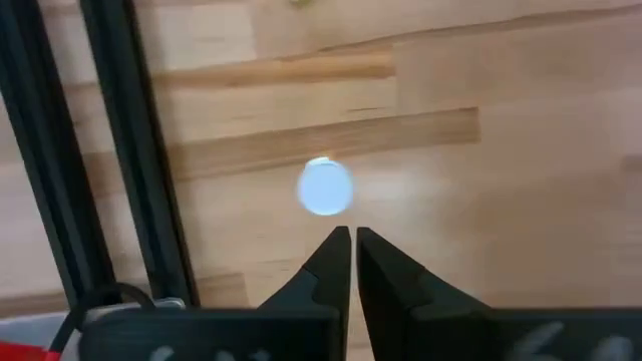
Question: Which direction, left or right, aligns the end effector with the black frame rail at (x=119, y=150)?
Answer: Left

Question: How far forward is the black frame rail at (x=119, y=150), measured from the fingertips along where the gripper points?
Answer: 8.4 centimetres

